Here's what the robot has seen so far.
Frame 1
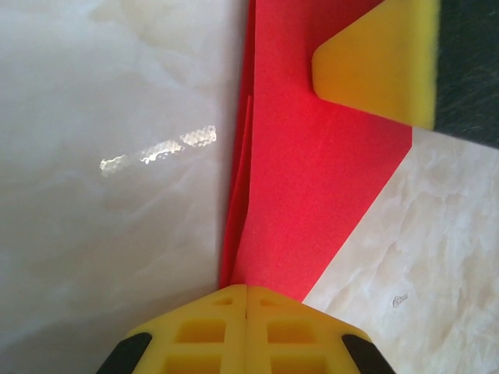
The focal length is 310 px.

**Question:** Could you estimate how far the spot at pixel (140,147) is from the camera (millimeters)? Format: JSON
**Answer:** {"answer_mm": 75}

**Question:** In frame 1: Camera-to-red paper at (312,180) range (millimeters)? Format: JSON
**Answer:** {"answer_mm": 107}

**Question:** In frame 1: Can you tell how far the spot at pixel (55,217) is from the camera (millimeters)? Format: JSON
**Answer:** {"answer_mm": 66}

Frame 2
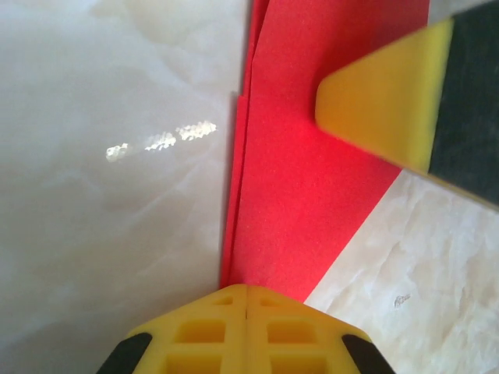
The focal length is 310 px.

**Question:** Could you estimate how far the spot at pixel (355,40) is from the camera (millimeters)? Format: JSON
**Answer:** {"answer_mm": 108}

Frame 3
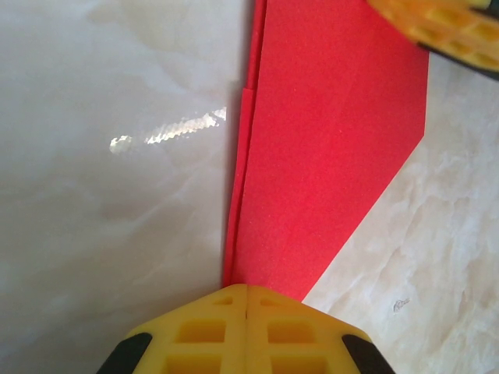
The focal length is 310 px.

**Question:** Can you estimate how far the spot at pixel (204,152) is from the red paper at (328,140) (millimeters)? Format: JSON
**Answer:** {"answer_mm": 47}

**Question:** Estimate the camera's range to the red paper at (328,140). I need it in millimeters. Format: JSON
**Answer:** {"answer_mm": 106}

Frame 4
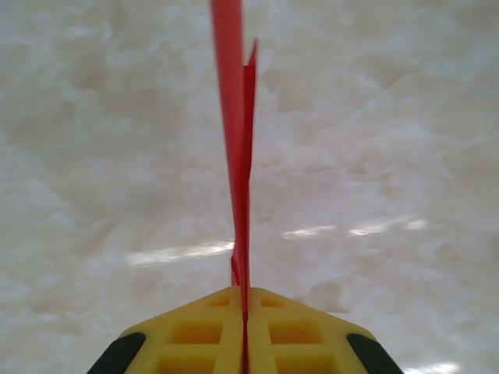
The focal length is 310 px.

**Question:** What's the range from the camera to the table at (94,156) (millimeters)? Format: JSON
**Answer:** {"answer_mm": 260}

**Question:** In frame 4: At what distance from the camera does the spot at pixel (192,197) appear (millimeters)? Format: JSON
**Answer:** {"answer_mm": 253}

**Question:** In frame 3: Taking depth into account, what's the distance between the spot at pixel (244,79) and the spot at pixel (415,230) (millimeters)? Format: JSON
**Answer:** {"answer_mm": 115}

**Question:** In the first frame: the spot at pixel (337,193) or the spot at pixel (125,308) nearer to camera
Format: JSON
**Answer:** {"answer": "spot at pixel (125,308)"}

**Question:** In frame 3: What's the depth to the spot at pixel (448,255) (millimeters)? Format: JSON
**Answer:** {"answer_mm": 170}

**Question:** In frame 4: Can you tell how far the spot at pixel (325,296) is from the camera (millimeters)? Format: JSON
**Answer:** {"answer_mm": 241}

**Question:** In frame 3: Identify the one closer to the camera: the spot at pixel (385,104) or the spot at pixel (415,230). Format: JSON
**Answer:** {"answer": "spot at pixel (385,104)"}

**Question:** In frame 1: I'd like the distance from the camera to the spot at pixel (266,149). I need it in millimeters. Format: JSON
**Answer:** {"answer_mm": 95}

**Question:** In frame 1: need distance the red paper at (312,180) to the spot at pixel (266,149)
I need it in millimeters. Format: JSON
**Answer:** {"answer_mm": 23}

